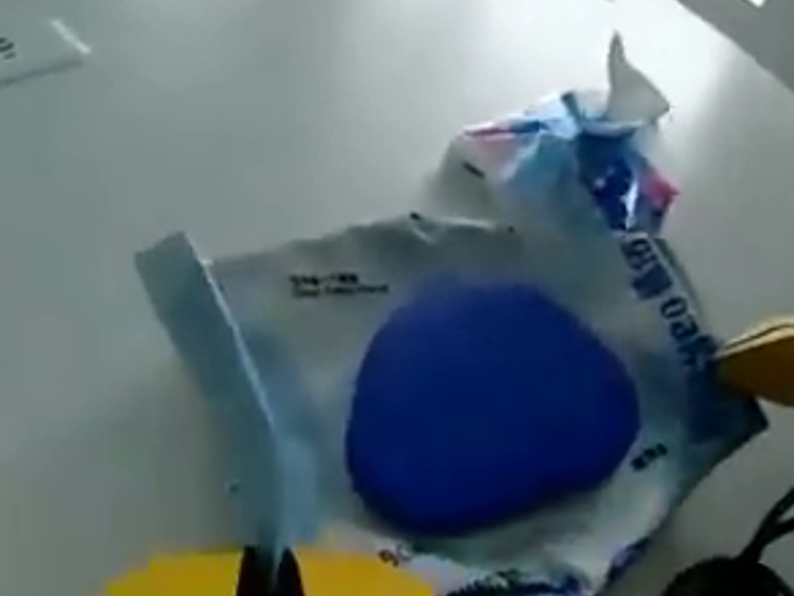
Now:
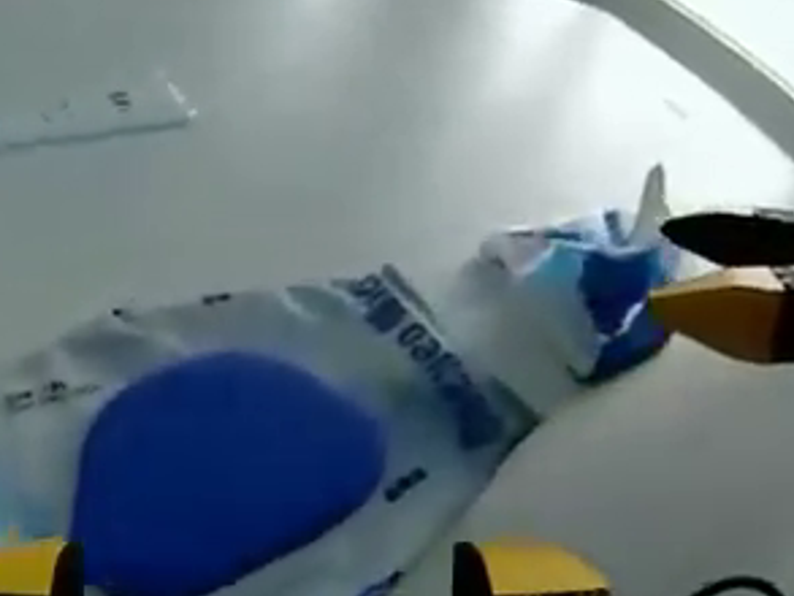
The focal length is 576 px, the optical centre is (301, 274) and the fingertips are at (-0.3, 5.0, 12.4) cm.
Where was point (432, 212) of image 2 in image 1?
[363, 123]
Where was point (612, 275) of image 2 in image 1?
[601, 157]
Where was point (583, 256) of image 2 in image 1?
[572, 144]
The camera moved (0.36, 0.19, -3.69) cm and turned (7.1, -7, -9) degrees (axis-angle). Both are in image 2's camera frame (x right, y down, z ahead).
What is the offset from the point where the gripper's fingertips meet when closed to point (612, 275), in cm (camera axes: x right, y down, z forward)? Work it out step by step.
Same point in image 1: (601, 157)
Lens distortion: too large to triangulate
Estimated depth ≈ 27.5 cm
Right of the camera ≈ 16.6 cm
Down from the camera ≈ 0.0 cm
From the fingertips = (right, down, depth) - fingertips = (16.6, 0.0, 27.5) - (-0.3, 5.0, 12.4) = (16.9, -5.0, 15.1) cm
Would the fingertips close on that exact spot? no
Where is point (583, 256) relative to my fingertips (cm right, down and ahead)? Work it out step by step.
Same point in image 1: (572, 144)
Lens distortion: too large to triangulate
Estimated depth ≈ 28.4 cm
Right of the camera ≈ 15.3 cm
Down from the camera ≈ -1.0 cm
From the fingertips = (right, down, depth) - fingertips = (15.3, -1.0, 28.4) - (-0.3, 5.0, 12.4) = (15.6, -6.0, 16.0) cm
Would the fingertips close on that exact spot? no
